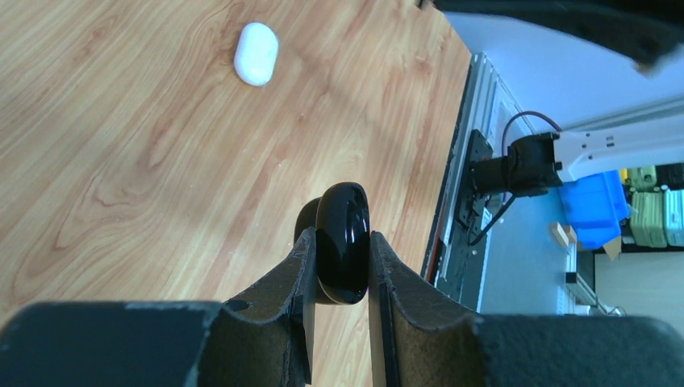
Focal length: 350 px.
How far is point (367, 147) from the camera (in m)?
0.462
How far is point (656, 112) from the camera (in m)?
0.730
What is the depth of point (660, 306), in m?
3.228
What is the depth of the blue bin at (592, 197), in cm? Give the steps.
Real size ~ 16.0 cm
Edge pixels: (567, 219), (626, 202)
Size in pixels = sqrt((626 - 567)**2 + (219 - 202)**2) = 61 px
Distance = focal length * real size / size in pixels = 350 * 16.0 / 61 = 91.8 cm
